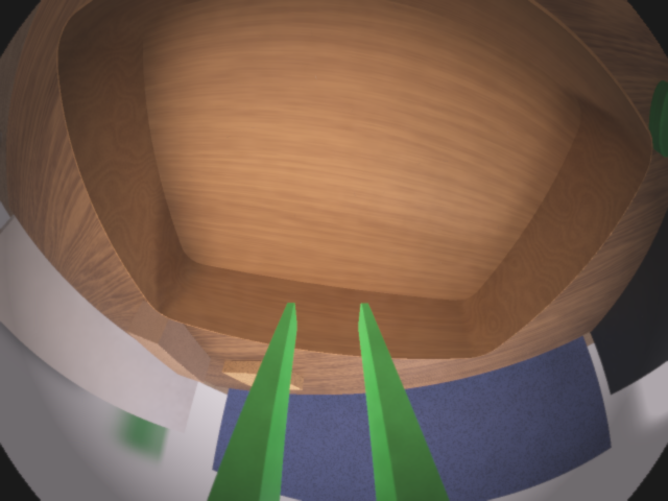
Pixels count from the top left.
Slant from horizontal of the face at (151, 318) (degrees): 90 deg
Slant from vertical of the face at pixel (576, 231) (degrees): 0 deg
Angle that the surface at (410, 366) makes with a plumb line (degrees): 90 deg
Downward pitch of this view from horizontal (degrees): 46 deg
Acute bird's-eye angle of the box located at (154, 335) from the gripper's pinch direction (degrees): 84 deg
